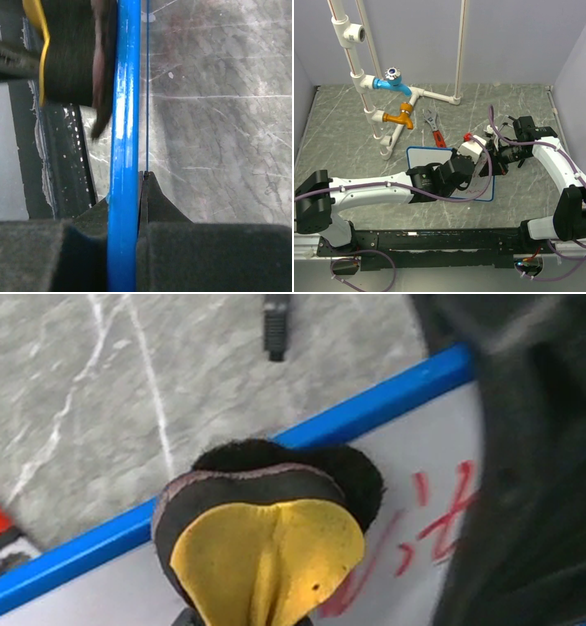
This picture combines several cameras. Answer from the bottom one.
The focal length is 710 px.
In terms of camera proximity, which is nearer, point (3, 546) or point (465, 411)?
point (465, 411)

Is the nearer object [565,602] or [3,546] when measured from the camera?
[565,602]

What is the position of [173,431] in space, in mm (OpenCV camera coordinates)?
(-65, -15, 389)

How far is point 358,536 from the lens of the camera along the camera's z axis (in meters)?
0.12

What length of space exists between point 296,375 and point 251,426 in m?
0.04

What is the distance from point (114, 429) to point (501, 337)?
30.9 centimetres

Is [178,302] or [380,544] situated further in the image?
[178,302]

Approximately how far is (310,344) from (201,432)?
0.266ft

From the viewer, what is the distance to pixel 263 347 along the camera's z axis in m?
0.41

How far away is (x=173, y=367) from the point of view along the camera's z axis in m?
0.41

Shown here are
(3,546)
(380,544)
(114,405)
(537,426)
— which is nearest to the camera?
(537,426)

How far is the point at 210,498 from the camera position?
0.12m

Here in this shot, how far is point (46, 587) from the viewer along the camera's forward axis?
137 millimetres

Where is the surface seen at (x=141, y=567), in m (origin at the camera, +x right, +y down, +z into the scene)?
(-0.030, 0.022, 0.140)

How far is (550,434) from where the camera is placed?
0.13 m

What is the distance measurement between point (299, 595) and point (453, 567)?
5.6 centimetres

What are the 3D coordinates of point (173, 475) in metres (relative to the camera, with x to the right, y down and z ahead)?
(-0.064, 0.009, 0.378)

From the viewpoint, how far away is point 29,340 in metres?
0.41

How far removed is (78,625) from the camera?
144 mm

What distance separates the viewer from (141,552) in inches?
5.44

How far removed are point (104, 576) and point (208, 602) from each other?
0.03 meters

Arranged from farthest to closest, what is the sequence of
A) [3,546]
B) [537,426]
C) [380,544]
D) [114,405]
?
1. [114,405]
2. [3,546]
3. [380,544]
4. [537,426]

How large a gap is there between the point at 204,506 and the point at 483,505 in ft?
0.21
